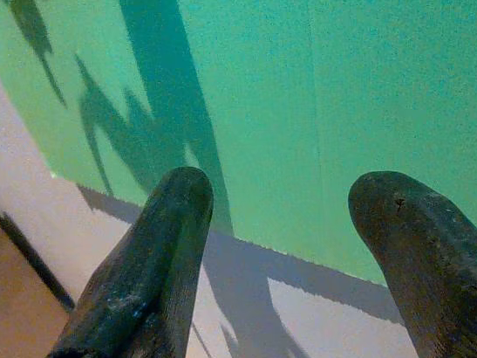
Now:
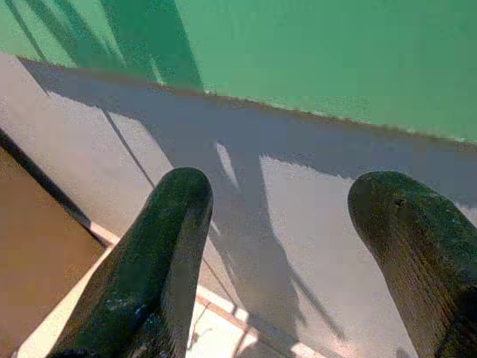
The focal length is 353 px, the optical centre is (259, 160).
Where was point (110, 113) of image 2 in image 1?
hidden
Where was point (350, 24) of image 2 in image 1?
hidden
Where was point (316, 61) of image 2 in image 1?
hidden
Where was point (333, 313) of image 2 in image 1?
out of view
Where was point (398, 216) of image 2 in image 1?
on the gripper
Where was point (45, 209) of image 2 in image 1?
[37, 302]
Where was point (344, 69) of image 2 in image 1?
hidden
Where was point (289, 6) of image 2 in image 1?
hidden
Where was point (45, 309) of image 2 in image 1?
out of view
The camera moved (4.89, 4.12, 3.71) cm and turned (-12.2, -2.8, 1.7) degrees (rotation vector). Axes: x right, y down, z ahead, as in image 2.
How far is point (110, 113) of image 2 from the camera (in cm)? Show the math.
Same point in image 1: hidden, so can't triangulate
Depth by eye ≈ 29.2 cm
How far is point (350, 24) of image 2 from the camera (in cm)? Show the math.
Same point in image 1: hidden, so can't triangulate
Depth by eye ≈ 10.6 cm
